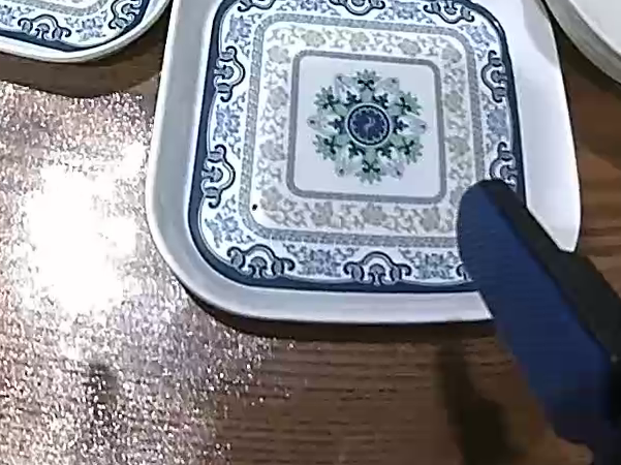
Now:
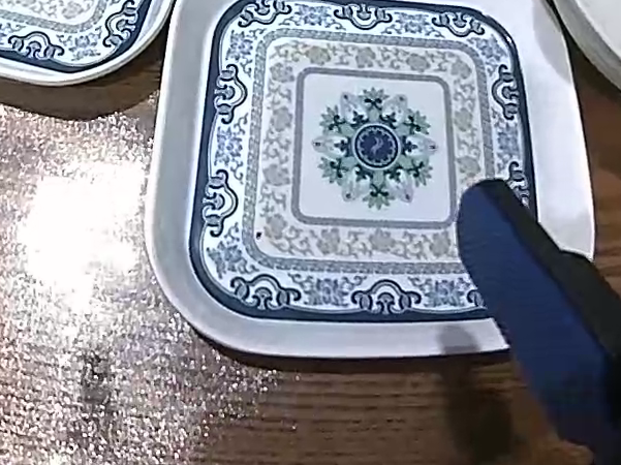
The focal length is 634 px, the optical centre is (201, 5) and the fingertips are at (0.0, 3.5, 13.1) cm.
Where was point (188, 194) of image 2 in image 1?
[187, 168]
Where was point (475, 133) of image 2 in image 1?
[465, 115]
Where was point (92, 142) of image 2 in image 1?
[96, 118]
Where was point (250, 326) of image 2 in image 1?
[246, 293]
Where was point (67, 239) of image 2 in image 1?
[71, 209]
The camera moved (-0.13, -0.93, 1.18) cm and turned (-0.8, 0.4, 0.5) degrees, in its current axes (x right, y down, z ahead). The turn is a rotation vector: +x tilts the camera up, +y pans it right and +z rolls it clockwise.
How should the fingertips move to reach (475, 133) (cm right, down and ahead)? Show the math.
Same point in image 1: (465, 115)
Lens distortion: too large to triangulate
Estimated depth: about 21.2 cm
Right of the camera: about 10.0 cm
Down from the camera: about 4.7 cm
Offset = (right, down, depth) - fingertips = (10.0, 4.7, 21.2) - (0.0, 3.5, 13.1) = (10.0, 1.2, 8.1) cm
Between the fingers? no
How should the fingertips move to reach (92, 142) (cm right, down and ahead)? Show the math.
Same point in image 1: (96, 118)
Lens distortion: small
Without the rotation = (96, 118) rotated by (0.8, -0.4, -0.5) degrees = (93, 110)
Shift in y = 110 - 142 = -32 px
Pixels from centre = 110 - 5 = 105 px
Depth = (focal length * move down - pixels from centre * move ahead) / shift = (634 * (-0.93) - 105 * 1.18) / (-32) = (-589.62 - 123.9) / (-32) = -713.52 / (-32) = 22.3 cm
Right of the camera = (x - centre x) * depth / focal length = (92 - 201) * 22.3 / 634 = -3.8 cm
Down from the camera = (y - centre y) * depth / focal length = (142 - 5) * 22.3 / 634 = 4.8 cm
Offset = (right, down, depth) - fingertips = (-3.8, 4.8, 22.3) - (0.0, 3.5, 13.1) = (-3.8, 1.3, 9.2) cm
Between the fingers? no
